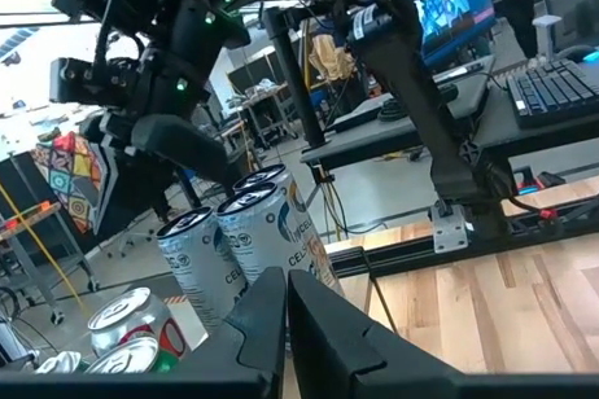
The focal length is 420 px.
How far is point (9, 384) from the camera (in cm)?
3.4
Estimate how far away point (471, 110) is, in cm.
93.6
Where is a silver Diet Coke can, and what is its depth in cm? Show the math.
Pixel: (135, 314)
Opposite edges: (90, 320), (175, 323)
Size in pixels = √((175 - 90)² + (323 - 320)²) = 85 px
Real size ≈ 6.8 cm
Distance from the camera = focal length × real size / size in pixels = 420 × 6.8 / 85 = 33.6 cm
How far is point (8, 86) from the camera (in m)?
4.552
